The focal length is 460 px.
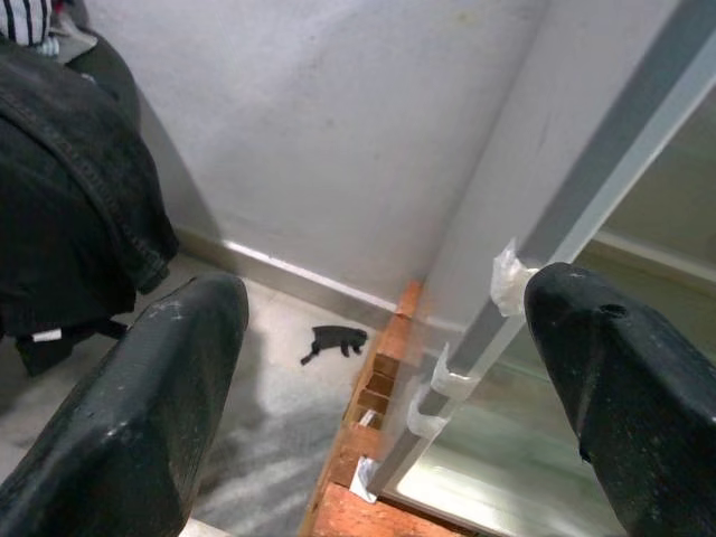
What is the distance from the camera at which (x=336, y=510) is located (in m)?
0.60

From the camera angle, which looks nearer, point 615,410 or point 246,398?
point 615,410

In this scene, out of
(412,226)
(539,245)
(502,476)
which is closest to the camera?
(539,245)

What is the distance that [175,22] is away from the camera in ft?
2.30

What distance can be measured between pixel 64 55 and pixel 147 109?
0.18m

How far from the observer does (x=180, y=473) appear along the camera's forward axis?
0.07 meters

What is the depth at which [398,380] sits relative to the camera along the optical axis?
69.0 centimetres

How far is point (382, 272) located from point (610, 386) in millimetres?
850

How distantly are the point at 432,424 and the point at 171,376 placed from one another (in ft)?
1.31

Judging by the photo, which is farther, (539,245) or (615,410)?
(539,245)

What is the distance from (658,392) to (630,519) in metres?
0.02

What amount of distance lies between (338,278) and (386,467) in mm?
488

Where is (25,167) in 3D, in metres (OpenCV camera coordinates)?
(-0.317, -0.098, 0.428)

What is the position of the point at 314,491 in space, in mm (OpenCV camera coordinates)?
(-78, 377, 775)

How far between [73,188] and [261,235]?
1.618 ft

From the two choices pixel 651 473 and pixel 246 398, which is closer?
pixel 651 473

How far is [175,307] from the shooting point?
74mm

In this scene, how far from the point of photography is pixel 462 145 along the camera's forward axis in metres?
0.70

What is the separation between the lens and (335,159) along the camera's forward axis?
0.78 m

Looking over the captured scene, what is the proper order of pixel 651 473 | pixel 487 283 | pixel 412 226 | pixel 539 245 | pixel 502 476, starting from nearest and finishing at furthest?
pixel 651 473 → pixel 539 245 → pixel 487 283 → pixel 502 476 → pixel 412 226

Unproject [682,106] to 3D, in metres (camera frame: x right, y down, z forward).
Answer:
(0.135, -0.069, 0.189)

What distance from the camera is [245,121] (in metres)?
0.78

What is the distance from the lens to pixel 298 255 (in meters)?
0.96
